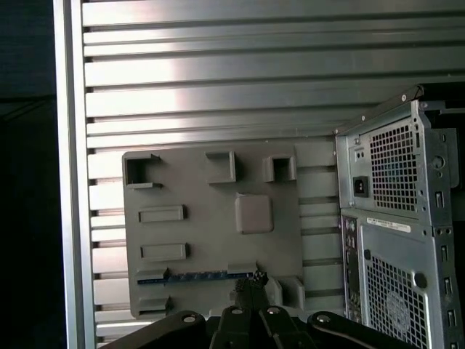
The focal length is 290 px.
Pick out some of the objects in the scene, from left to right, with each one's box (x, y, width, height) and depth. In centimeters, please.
- gray plastic board: [123, 143, 179, 175]; 35.6 cm
- silver computer case: [335, 89, 130, 260]; 26.0 cm

